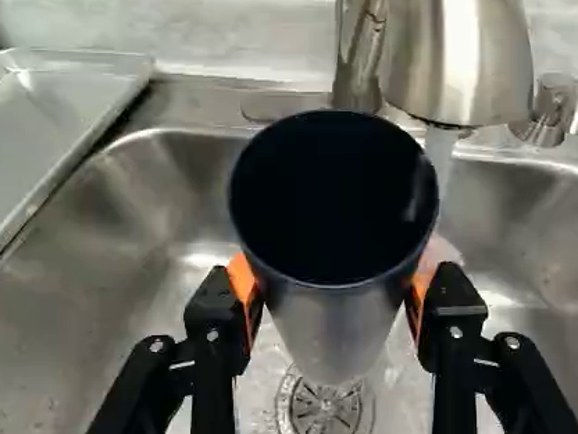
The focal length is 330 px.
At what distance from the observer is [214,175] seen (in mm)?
398

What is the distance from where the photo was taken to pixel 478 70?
9.0 centimetres

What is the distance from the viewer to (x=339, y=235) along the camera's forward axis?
187 millimetres

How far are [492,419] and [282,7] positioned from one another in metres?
0.50

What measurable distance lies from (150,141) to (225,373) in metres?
0.32

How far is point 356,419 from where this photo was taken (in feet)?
1.23

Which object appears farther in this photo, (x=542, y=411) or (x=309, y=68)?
(x=309, y=68)

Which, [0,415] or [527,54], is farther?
[0,415]

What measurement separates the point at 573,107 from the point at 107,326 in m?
0.51

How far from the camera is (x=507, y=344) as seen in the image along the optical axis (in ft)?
0.37

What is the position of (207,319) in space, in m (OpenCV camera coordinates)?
(-0.029, 0.037, 0.129)

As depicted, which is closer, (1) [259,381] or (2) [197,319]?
(2) [197,319]

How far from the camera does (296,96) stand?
1.223 ft

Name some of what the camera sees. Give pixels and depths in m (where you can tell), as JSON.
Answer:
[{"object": "cup", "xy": [335, 330]}, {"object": "tap", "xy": [457, 25], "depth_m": 0.091}, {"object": "drain", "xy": [325, 413], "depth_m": 0.382}]

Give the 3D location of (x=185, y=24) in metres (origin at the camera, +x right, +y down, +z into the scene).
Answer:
(-0.124, -0.232, 0.397)

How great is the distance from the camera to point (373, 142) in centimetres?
14.5

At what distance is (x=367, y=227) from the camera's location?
0.18 metres

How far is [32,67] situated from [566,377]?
0.73 meters
